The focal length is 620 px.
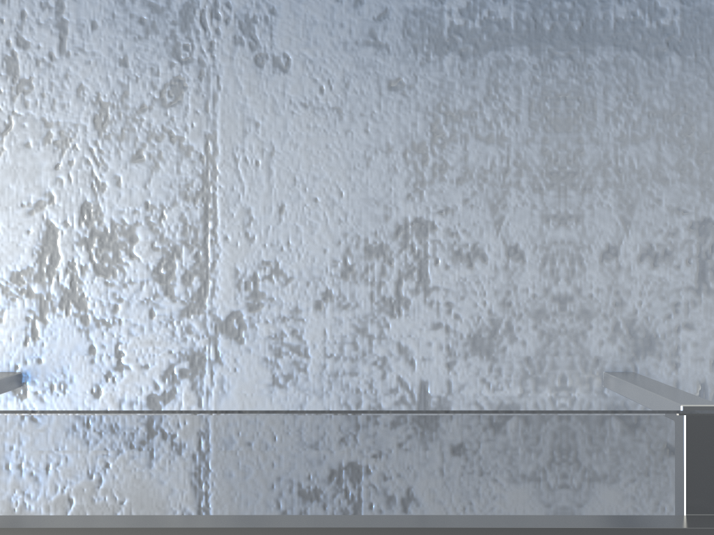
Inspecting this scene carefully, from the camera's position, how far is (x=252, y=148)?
0.64m

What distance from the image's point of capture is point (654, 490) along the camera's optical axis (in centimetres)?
45

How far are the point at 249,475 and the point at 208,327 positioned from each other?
8.8 inches

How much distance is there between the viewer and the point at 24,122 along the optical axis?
25.1 inches

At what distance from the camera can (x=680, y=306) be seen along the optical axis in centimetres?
64

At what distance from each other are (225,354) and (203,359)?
2cm

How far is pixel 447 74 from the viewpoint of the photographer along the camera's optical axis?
2.09 ft

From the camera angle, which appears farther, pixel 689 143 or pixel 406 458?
pixel 689 143

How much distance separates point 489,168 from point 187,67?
33 cm

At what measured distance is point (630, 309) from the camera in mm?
637

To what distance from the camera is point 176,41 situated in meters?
0.64

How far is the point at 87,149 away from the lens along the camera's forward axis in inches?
25.1

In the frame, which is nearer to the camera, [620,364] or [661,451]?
[661,451]

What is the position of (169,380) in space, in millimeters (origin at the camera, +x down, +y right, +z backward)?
(116, -194, -637)

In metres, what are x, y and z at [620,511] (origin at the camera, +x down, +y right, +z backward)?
(0.18, 0.19, -0.45)

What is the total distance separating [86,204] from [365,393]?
1.14 feet

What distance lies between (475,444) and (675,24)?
19.2 inches

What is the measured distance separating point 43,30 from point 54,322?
301 mm

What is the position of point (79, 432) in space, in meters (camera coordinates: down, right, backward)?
(0.12, -0.20, -0.45)

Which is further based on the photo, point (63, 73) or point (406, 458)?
point (63, 73)

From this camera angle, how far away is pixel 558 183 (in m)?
0.64
